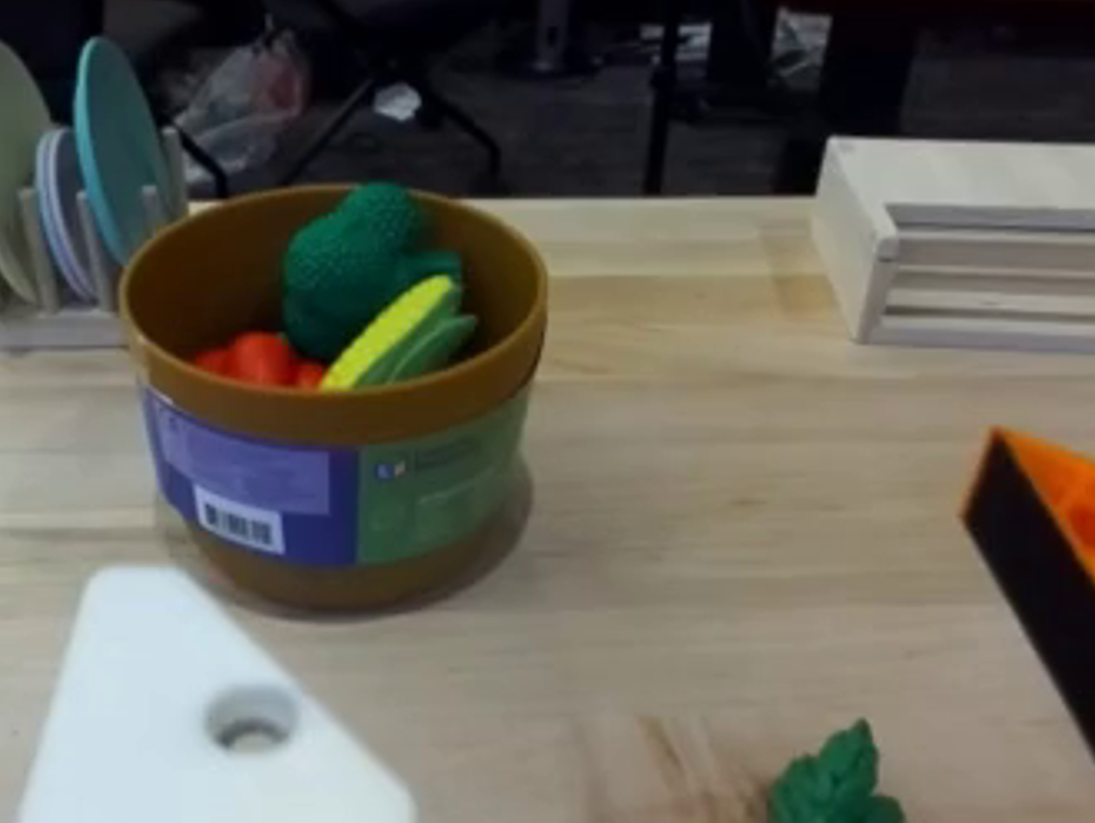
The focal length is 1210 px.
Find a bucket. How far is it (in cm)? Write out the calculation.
Pixel: (340, 446)
Opposite edges: (141, 399), (529, 399)
Size in the image = 529 - 141 = 388 px
True size ~ 12.2 cm
Depth = focal length * true size / size in the image = 1210 * 12.2 / 388 = 38.0 cm
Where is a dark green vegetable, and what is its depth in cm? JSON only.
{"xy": [831, 788], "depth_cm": 31.8}
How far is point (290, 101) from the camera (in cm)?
295.3
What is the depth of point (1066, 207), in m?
0.53
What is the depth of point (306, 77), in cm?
304.1
